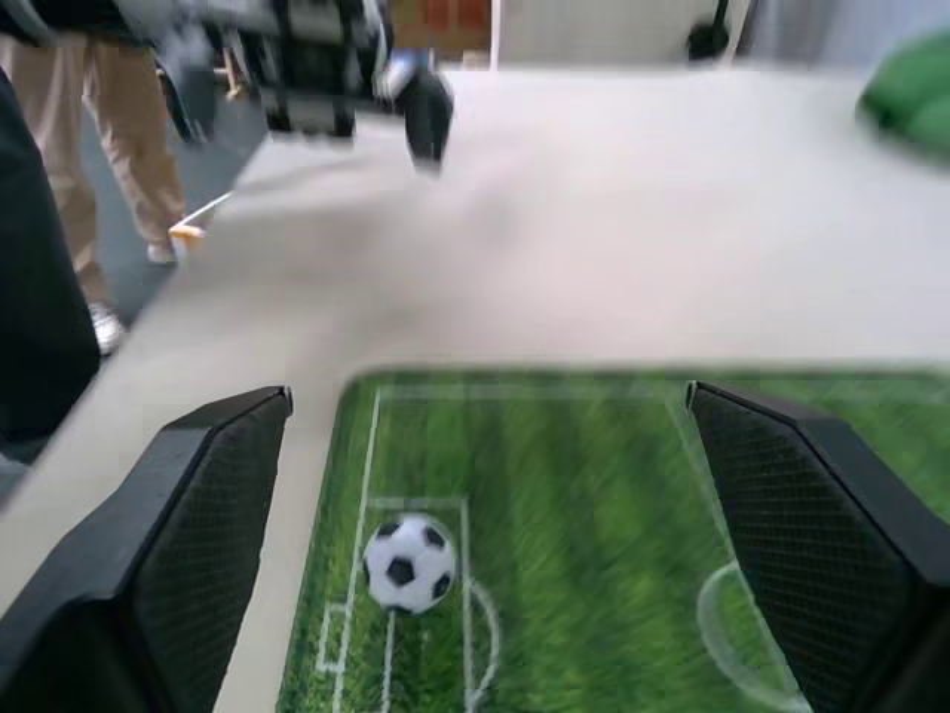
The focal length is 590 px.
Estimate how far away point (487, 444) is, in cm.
20.5
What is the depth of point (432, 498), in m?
0.187
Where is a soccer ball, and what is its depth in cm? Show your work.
Position in the image: (407, 557)
Opposite edges: (409, 514), (409, 612)
Apparent span = 612 - 514 = 98 px
True span ≈ 2.6 cm
Depth = focal length × true span / apparent span = 590 × 2.6 / 98 = 15.7 cm
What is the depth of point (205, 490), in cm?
6.9
